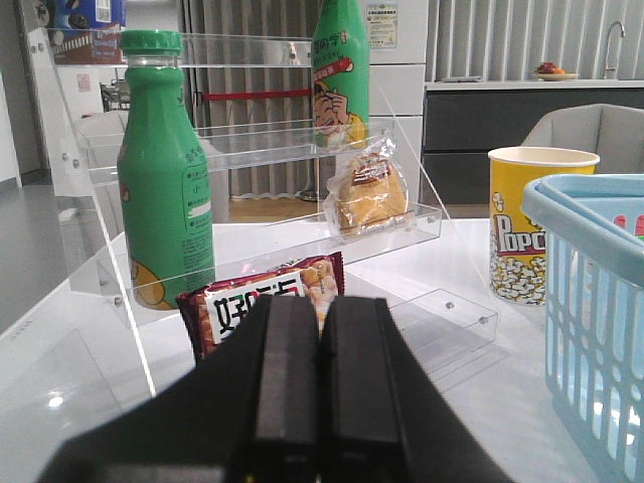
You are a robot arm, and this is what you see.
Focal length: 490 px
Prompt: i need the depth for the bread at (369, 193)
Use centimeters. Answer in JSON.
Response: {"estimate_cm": 51}

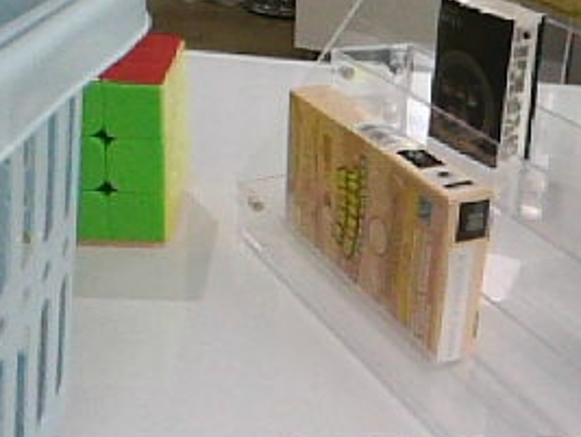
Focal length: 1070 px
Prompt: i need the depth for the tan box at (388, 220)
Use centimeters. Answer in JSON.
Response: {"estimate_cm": 49}

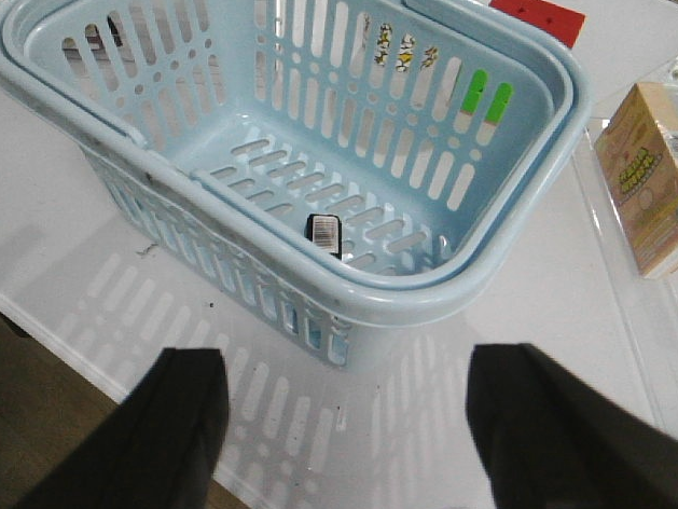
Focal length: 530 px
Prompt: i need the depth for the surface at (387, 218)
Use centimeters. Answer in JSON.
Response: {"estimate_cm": 47}

